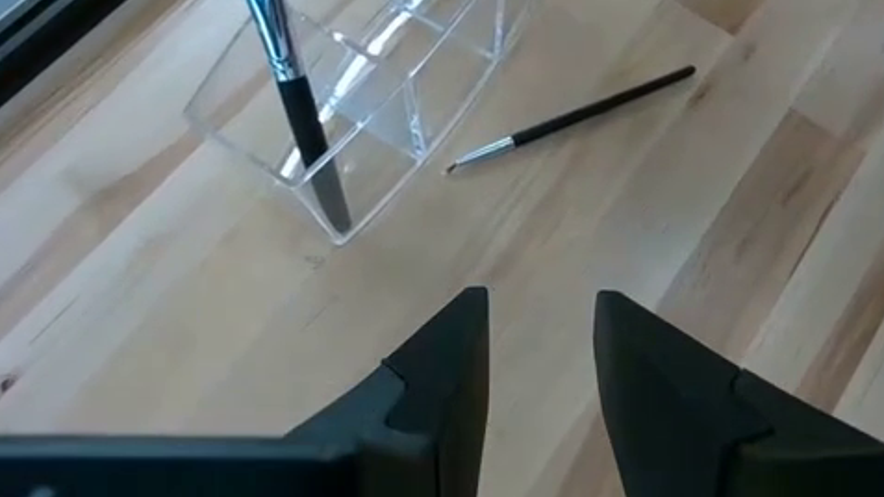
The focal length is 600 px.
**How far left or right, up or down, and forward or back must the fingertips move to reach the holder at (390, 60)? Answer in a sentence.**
The holder at (390, 60) is 6.7 centimetres left, 2.6 centimetres up and 22.6 centimetres forward.

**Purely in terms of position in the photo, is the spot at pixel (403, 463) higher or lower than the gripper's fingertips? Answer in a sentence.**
The spot at pixel (403, 463) is lower in the photo.

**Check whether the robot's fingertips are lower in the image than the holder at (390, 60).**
Yes.

